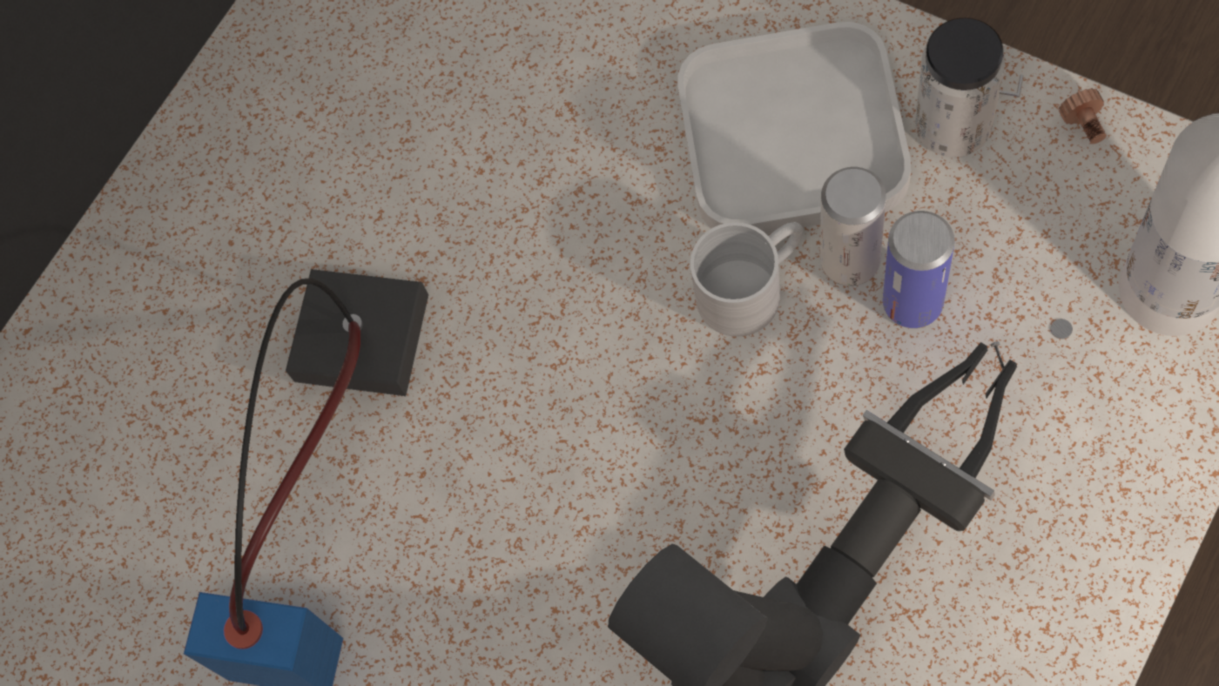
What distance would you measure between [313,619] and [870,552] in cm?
44.2

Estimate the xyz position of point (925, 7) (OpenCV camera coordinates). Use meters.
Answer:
(0.437, -0.464, 2.395)

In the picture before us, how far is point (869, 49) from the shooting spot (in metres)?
1.614

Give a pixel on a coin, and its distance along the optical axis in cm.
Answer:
[1061,328], 149.4 cm

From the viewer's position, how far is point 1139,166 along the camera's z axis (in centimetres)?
154.4

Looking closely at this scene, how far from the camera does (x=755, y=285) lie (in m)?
1.538

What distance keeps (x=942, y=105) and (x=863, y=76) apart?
13.8cm

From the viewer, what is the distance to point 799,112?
159.7 centimetres

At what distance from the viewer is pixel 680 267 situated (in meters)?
1.557

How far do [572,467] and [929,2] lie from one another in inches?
46.04

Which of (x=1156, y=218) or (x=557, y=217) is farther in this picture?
(x=557, y=217)

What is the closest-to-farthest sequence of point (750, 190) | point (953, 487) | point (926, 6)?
point (953, 487) < point (750, 190) < point (926, 6)

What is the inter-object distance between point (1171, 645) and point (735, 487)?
32.59 inches

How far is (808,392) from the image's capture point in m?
1.500

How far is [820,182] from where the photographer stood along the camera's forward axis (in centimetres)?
156.9

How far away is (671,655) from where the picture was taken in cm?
101.3

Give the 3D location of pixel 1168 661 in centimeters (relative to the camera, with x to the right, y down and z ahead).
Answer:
(65.8, 37.4, 203.7)

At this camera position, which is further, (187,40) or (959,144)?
(187,40)
